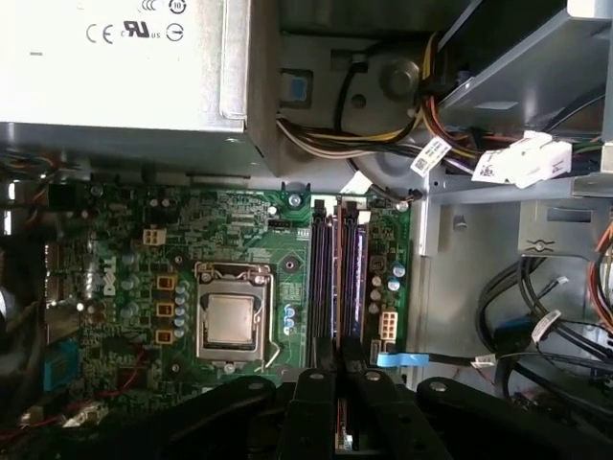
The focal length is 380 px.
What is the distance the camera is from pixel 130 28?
108 mm

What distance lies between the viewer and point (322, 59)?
25.8cm

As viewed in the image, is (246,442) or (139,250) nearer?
(246,442)

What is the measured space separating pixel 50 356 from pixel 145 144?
17.7 cm

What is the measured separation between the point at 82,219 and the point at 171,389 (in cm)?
13.0

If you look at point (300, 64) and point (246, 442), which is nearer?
point (246, 442)

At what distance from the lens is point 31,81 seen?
0.108m

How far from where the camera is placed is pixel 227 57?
109 mm

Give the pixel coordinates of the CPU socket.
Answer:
(229, 319)

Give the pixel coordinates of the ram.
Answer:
[341, 433]

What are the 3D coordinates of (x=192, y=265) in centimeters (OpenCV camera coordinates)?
(-7.7, 2.1, 25.4)

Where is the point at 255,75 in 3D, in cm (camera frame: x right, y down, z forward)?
(-1.7, -5.2, 12.4)

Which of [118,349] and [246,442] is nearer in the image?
[246,442]

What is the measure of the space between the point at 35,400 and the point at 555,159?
0.270 meters

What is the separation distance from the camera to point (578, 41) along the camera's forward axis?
4.82 inches

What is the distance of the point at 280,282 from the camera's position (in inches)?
10.11

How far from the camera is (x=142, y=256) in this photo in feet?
0.832

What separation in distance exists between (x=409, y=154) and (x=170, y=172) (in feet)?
0.520

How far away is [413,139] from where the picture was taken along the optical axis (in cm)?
26.0

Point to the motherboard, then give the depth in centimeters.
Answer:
(192, 241), 25.4 centimeters

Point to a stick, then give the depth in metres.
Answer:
(360, 273), 0.236 metres
